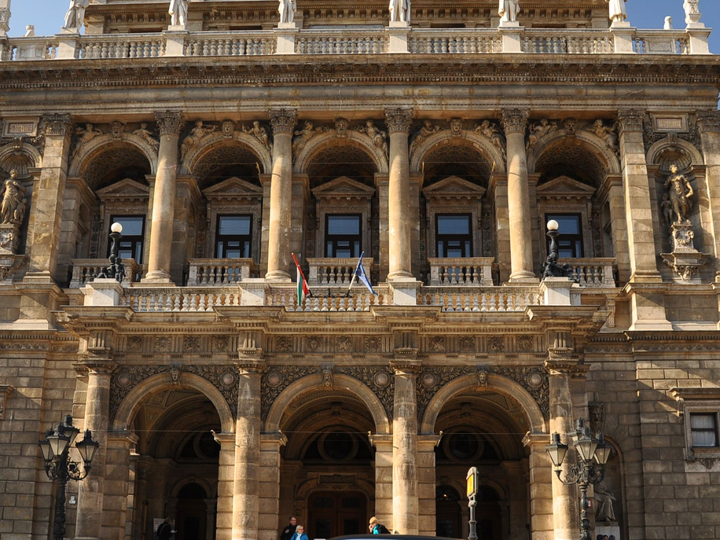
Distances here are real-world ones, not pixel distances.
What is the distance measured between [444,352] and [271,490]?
20.7ft

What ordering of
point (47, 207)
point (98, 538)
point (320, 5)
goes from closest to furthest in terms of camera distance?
point (98, 538) → point (47, 207) → point (320, 5)

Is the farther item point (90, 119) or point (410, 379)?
point (90, 119)

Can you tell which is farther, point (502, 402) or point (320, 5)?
point (320, 5)

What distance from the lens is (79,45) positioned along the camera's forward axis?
33.2 metres

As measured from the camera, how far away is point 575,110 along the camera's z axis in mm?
32122

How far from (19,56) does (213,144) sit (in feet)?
25.8

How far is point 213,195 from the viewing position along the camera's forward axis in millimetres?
33602

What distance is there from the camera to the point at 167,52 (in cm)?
3264

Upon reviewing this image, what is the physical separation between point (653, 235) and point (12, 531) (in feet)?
71.1

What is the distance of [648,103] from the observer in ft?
105

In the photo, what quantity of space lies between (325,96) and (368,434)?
1158 cm

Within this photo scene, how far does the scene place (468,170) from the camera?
3438 centimetres

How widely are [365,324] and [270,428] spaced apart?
4054mm

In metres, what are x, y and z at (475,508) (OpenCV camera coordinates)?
(3.84, 7.91, 31.64)

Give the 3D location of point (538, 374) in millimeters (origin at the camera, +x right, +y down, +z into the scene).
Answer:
(5083, 2987, 27301)

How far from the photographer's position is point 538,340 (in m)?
27.5

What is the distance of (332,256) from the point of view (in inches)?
1303

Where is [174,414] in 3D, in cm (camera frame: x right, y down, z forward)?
(-618, 482, 3157)

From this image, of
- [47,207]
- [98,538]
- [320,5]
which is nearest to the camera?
[98,538]

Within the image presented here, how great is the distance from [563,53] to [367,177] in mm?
7966

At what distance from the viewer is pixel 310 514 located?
3290 cm
